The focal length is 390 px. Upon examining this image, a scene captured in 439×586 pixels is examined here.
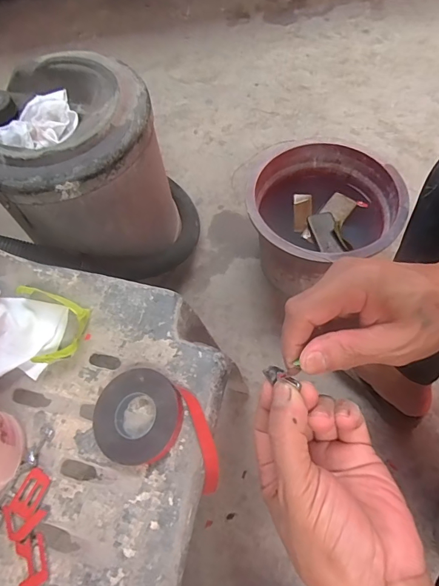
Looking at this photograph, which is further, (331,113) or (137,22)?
(137,22)

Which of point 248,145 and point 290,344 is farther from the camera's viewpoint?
point 248,145

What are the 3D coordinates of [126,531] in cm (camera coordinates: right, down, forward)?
(-7.6, 19.4, 32.0)

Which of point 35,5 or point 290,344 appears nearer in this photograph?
point 290,344

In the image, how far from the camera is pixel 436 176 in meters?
0.397

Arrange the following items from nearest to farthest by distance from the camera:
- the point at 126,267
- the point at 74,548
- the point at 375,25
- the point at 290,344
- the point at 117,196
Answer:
the point at 290,344, the point at 74,548, the point at 117,196, the point at 126,267, the point at 375,25

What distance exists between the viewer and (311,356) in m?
0.239

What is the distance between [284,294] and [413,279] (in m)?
0.600

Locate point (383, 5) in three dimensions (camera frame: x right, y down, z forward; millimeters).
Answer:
(532, -934, 1258)

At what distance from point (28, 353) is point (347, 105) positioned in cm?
103.5

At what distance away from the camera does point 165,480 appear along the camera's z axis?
0.333 m

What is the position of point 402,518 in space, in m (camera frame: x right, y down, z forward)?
(0.102, 0.125, 0.220)

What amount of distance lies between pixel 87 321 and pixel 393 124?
0.986 m

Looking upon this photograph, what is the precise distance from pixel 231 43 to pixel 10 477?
1.303 meters

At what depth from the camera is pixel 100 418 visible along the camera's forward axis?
1.171 feet

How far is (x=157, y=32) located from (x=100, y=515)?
138.7 centimetres

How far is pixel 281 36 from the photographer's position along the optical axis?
1.230 meters

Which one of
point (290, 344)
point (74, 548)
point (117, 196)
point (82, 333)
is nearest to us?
point (290, 344)

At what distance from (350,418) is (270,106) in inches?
41.66

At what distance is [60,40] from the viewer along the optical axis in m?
1.300

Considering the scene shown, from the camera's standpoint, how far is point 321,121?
41.27 inches

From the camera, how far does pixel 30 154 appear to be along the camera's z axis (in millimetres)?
525

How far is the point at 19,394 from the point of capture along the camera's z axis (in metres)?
0.399
